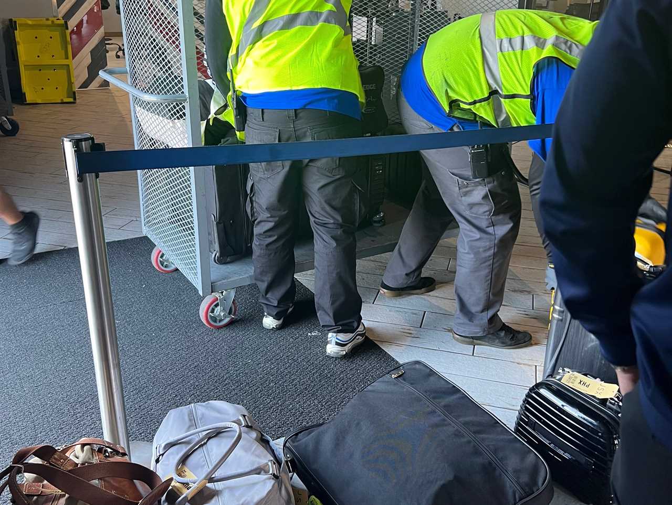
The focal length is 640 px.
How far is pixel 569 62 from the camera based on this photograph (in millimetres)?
1938

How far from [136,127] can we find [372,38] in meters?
1.16

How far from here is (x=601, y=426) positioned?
5.21ft

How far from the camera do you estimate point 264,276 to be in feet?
8.32

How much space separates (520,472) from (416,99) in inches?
58.5

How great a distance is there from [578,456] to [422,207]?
142 centimetres

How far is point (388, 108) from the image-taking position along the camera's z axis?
332 cm

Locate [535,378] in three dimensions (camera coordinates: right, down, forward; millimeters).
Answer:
(747, 471, 2393)

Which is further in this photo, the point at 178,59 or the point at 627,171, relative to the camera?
the point at 178,59

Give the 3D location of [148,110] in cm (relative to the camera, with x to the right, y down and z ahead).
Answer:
(-77, -58, 262)

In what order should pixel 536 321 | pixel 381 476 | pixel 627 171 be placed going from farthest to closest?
1. pixel 536 321
2. pixel 381 476
3. pixel 627 171

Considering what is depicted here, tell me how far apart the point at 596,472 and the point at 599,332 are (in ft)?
3.24

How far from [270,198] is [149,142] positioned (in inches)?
29.2

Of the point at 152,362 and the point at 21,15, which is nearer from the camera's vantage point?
the point at 152,362

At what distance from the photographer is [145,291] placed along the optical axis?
295 centimetres

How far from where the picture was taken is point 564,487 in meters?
1.76

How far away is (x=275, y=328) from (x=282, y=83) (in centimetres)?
102

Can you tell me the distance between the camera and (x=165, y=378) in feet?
7.57

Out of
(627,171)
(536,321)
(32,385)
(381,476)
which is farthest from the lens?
(536,321)

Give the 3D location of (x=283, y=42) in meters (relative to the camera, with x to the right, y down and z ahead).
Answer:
(-0.17, -0.68, 2.06)

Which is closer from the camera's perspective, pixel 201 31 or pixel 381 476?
pixel 381 476

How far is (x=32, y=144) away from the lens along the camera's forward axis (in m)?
5.40

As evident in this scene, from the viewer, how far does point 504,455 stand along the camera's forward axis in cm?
154
